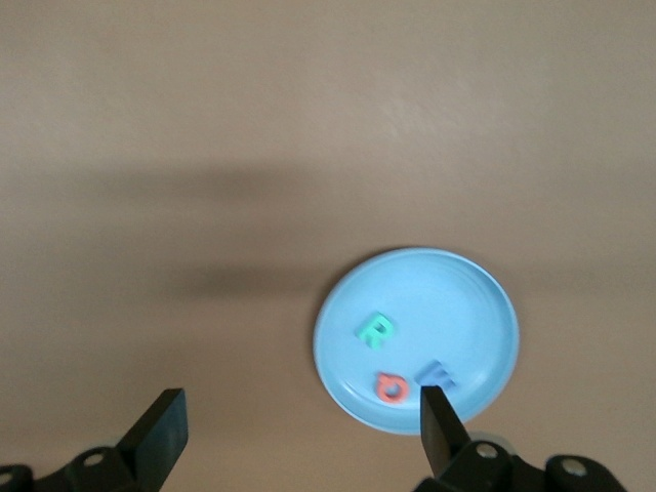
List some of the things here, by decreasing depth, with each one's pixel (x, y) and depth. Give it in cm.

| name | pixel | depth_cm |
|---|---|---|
| red letter | [390, 388] | 41.2 |
| blue plate | [402, 321] | 39.8 |
| green letter | [378, 329] | 39.7 |

